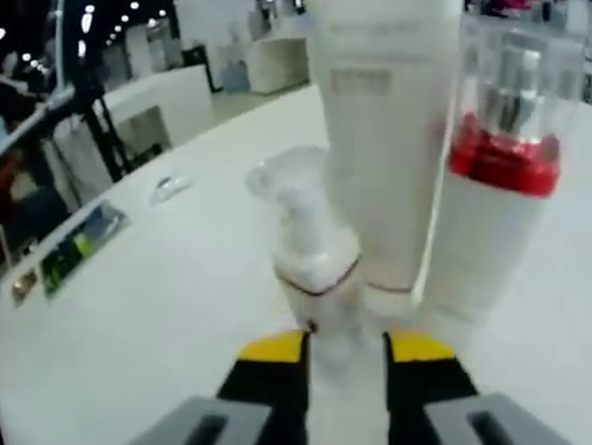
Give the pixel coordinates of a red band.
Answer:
(505, 163)

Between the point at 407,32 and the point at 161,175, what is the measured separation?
16.20 inches

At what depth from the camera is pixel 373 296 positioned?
0.159m

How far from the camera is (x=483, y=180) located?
0.228 feet

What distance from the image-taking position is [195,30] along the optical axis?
3.489 metres

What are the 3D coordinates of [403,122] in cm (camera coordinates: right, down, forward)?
(3.6, -3.4, 8.8)

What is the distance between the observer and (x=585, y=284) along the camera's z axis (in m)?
0.128

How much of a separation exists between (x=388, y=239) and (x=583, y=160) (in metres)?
0.379

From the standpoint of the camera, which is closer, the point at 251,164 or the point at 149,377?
the point at 149,377

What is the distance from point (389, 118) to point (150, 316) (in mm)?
223

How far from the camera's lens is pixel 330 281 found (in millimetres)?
90

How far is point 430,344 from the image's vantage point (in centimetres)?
9.1

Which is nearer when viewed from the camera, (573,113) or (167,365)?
(167,365)

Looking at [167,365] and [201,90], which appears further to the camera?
[201,90]

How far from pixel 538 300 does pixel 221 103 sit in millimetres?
3945

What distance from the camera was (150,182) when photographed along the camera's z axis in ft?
1.289

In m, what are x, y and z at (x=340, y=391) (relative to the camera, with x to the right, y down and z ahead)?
(0.021, 0.095, 0.139)

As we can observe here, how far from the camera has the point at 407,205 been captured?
110 mm

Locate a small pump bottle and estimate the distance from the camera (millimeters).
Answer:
(315,277), 88 millimeters

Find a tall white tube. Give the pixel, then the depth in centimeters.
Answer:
[386, 108], 8.8 centimeters
